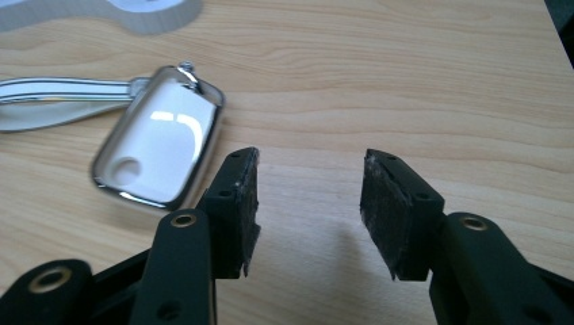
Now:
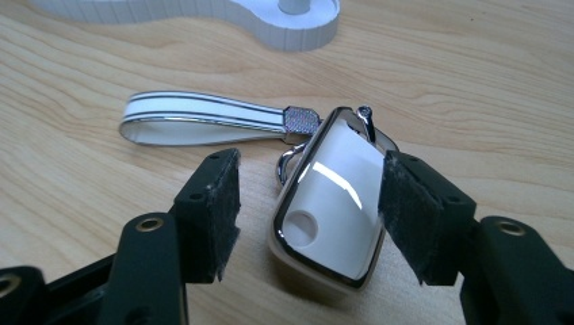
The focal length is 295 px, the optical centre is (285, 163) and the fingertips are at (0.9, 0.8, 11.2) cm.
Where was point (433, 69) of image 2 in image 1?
[286, 28]
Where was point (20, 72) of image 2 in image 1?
out of view
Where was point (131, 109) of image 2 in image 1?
out of view
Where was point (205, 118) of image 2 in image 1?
[49, 97]
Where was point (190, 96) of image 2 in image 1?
[36, 80]
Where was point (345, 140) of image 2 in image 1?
[173, 95]
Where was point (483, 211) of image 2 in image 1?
[311, 138]
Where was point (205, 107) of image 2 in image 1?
[49, 88]
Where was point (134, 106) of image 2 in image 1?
out of view
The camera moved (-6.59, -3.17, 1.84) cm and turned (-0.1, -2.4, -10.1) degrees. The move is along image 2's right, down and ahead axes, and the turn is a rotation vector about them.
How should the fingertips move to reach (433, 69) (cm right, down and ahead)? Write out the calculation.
Match in image 1: (286, 28)
Lens distortion: small
Without the rotation = (286, 28) rotated by (0.1, 2.4, 10.1) degrees = (322, 30)
Shift in x = 322 - 433 = -111 px
Pixels from centre = 322 - 285 = 37 px
Depth = (focal length * move right - pixels from centre * move ahead) / shift = (295 * (-6.59) - 37 * 1.84) / (-111) = (-1944.05 - 68.08) / (-111) = -2012.13 / (-111) = 18.1 cm
Right of the camera = (x - centre x) * depth / focal length = (433 - 285) * 18.1 / 295 = 9.1 cm
Down from the camera = (y - centre y) * depth / focal length = (69 - 163) * 18.1 / 295 = -5.8 cm
From the fingertips = (right, down, depth) - fingertips = (9.1, -5.8, 18.1) - (0.9, 0.8, 11.2) = (8.2, -6.6, 6.9) cm
Between the fingers? no
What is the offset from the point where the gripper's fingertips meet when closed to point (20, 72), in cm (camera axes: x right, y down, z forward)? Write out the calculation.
Match in image 1: out of view, so can't triangulate
Estimated depth: about 16.0 cm
Right of the camera = (x - centre x) * depth / focal length = (20 - 285) * 16.0 / 295 = -14.4 cm
Down from the camera = (y - centre y) * depth / focal length = (72 - 163) * 16.0 / 295 = -4.9 cm
From the fingertips = (right, down, depth) - fingertips = (-14.4, -4.9, 16.0) - (0.9, 0.8, 11.2) = (-15.3, -5.7, 4.8) cm
Between the fingers? no
